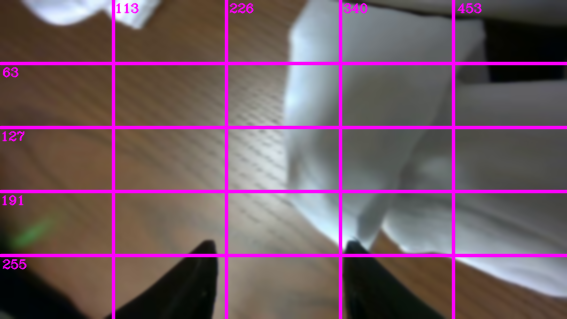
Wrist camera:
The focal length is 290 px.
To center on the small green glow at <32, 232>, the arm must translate left.
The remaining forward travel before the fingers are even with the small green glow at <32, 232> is 11 cm.
